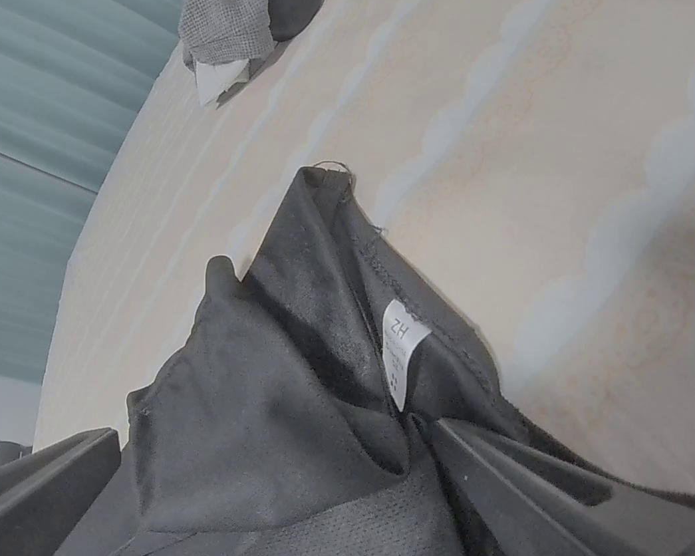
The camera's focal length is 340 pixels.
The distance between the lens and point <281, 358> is 13 cm.
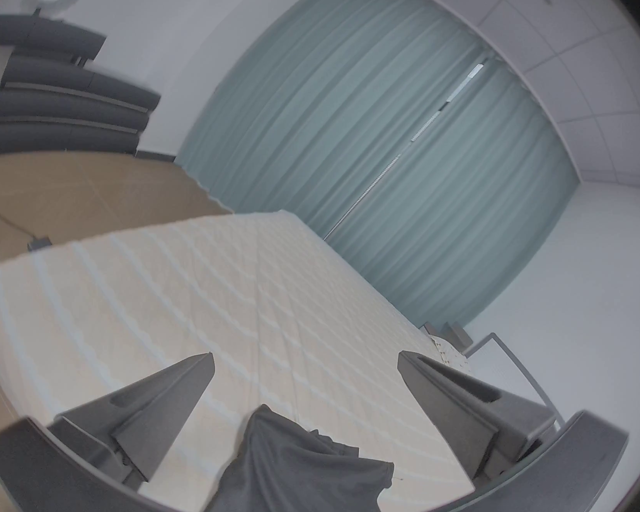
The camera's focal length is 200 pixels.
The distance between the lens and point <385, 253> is 163 cm.
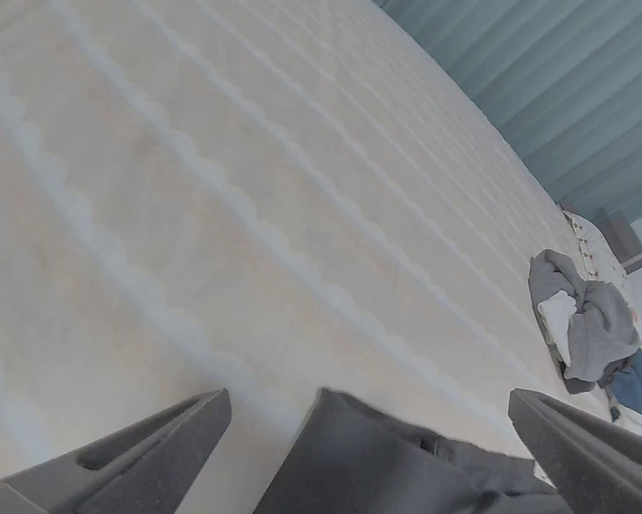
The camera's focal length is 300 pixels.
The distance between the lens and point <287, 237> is 19 cm.
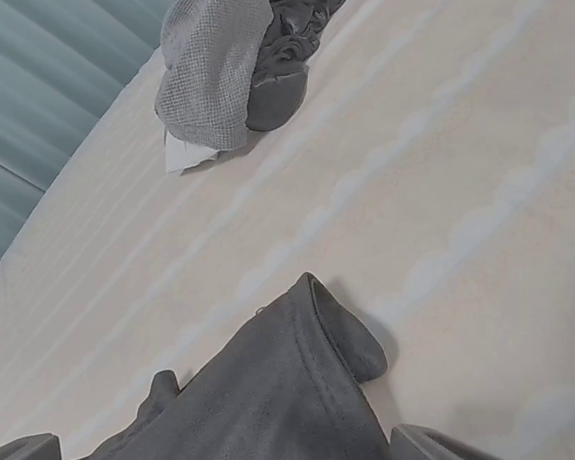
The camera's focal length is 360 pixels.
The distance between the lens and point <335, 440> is 13 cm.
